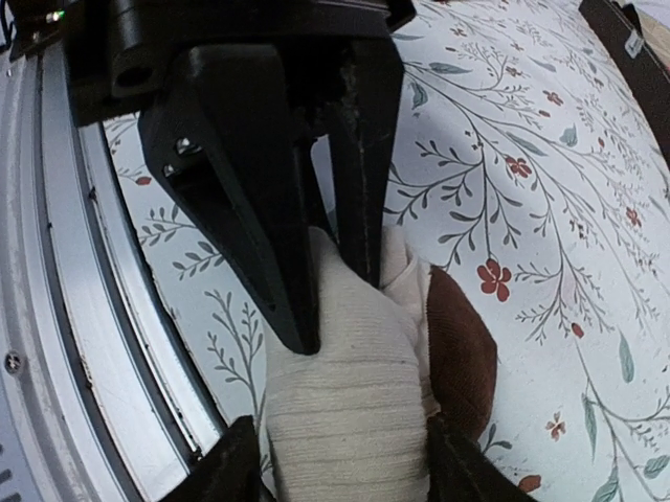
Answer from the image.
**Question:** how far away is the metal rail seen at (62, 314) from the roll seen at (345, 408)
**Answer:** 5.1 inches

**Question:** closer one? point (527, 121) / the metal rail seen at (62, 314)
**Answer:** the metal rail seen at (62, 314)

**Question:** Is the camera closer to point (308, 489) than to point (200, 215)?
**Answer:** yes

**Question:** From where this photo was taken, how far away is the roll seen at (345, 408)?
**Answer:** 3.1 inches

**Question:** Measured from the camera, is point (538, 162) farther than point (529, 265)?
**Answer:** yes

**Question:** depth of point (458, 225)
**Answer:** 6.0 inches

